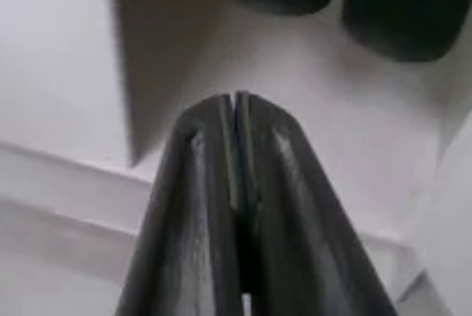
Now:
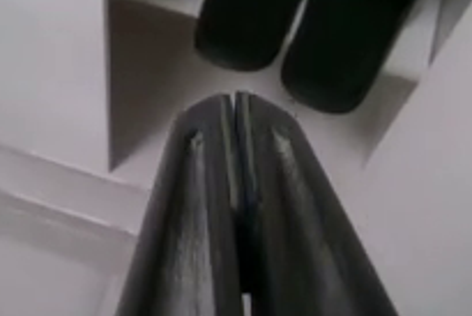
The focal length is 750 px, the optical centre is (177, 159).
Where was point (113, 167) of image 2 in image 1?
[136, 160]
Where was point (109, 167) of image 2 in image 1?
[130, 161]
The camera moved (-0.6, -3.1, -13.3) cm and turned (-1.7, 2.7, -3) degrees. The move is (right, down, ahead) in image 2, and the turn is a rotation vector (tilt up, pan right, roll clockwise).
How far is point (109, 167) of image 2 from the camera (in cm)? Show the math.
In image 1: (130, 161)
Lens distortion: small
Corrected for the turn = (130, 161) rotated by (1.7, -2.7, 3) degrees = (95, 135)
Disparity in y = 135 - 167 = -32 px
Pixels from centre = 135 - 159 = -24 px
Depth = (focal length × move down - pixels from centre × move ahead) / disparity = (750 × (-3.1) - (-24) × (-13.3)) / (-32) = (-2325 - 319.2) / (-32) = -2644.2 / (-32) = 82.6 cm
